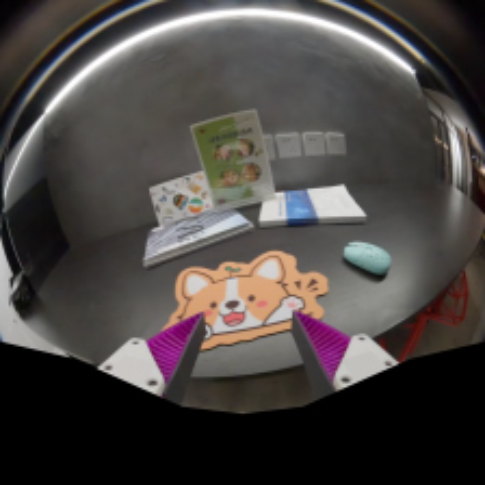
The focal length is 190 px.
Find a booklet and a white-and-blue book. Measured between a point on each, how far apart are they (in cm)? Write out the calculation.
Booklet: pixel (191, 230), depth ≈ 54.6 cm
White-and-blue book: pixel (317, 206), depth ≈ 51.1 cm
Difference across the image ≈ 37.1 cm
Depth difference = 54.6 − 51.1 = 3.5 cm
Straight-line distance = √(difference across the image² + depth difference²) = √(37.1² + 3.5²) = 37.3 cm
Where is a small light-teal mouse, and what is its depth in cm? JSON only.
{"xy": [366, 258], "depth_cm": 28.7}
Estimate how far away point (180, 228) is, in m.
0.575
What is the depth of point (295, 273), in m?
0.330
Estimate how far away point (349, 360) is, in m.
0.070
